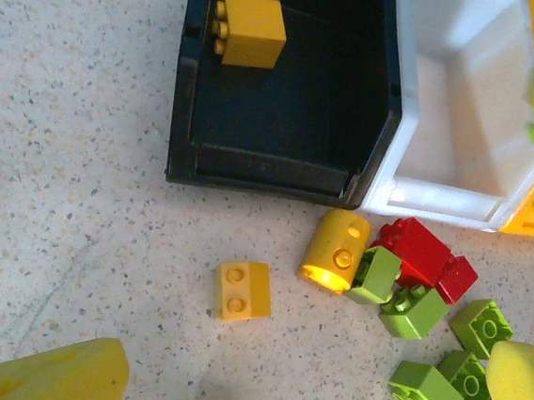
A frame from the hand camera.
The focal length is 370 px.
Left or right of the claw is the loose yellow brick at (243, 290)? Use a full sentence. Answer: With the gripper as reference, the loose yellow brick at (243, 290) sits to the left.
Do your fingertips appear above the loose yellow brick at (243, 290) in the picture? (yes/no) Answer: No.
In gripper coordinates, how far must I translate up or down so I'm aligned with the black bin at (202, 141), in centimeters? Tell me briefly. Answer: It's 2.4 centimeters up in the gripper's frame.
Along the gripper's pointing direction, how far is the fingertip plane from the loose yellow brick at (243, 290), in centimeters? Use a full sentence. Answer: The approach depth from the fingertips to the loose yellow brick at (243, 290) is about 9.4 centimeters.
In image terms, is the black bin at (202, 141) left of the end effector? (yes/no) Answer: Yes
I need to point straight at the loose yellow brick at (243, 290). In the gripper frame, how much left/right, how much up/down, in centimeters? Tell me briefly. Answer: Move 3.5 centimeters to the left and 5.0 centimeters down.
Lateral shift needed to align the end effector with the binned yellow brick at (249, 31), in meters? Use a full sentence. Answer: Lining my fingers up with the binned yellow brick at (249, 31) takes a sideways move of 0.038 meters to the left.
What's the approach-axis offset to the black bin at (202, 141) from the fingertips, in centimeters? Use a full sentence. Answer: The black bin at (202, 141) lies ahead of the gripper tips, along the gripper axis, by 12.6 centimeters.
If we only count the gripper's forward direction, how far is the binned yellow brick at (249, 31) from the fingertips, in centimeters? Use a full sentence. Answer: Only counting the approach direction, the binned yellow brick at (249, 31) is forward of the fingertip plane by 19.7 centimeters.
